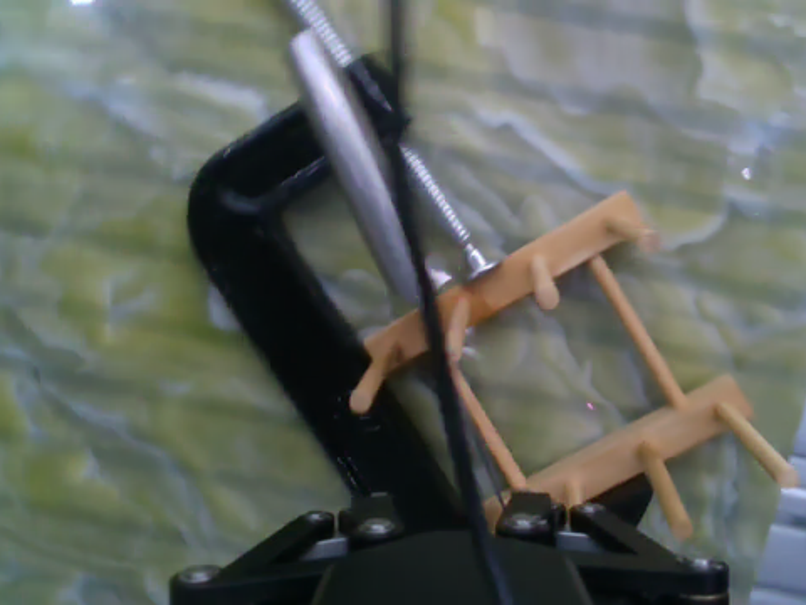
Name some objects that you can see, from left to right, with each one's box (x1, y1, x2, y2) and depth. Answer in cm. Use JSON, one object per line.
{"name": "black C-clamp", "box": [188, 59, 462, 528], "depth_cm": 38.9}
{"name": "wooden peg rack", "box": [351, 193, 799, 539], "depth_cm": 39.2}

